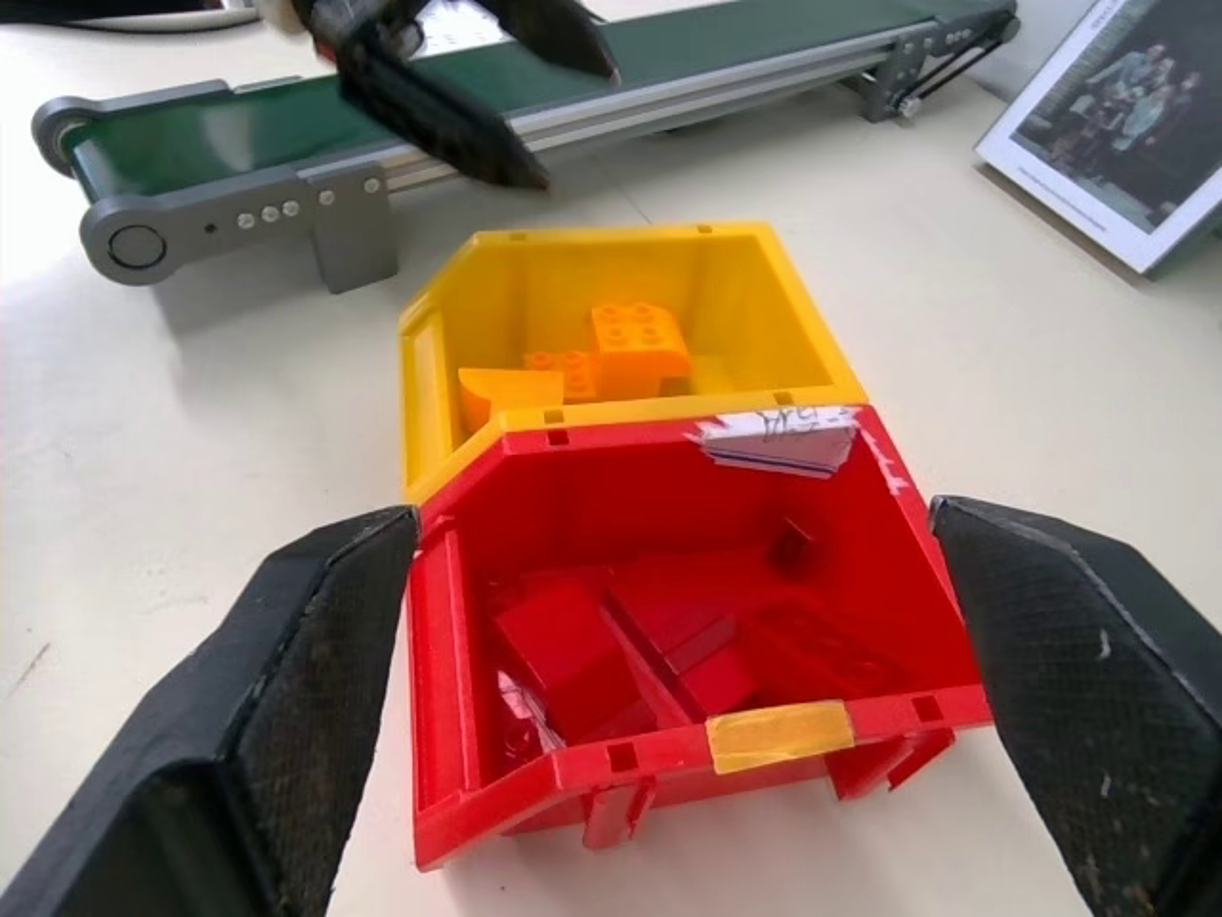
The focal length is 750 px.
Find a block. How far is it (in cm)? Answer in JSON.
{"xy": [489, 390], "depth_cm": 32.8}
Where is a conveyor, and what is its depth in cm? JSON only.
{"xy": [176, 201], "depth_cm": 34.0}
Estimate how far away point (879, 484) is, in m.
0.267
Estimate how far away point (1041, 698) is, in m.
0.078
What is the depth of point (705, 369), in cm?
38.9
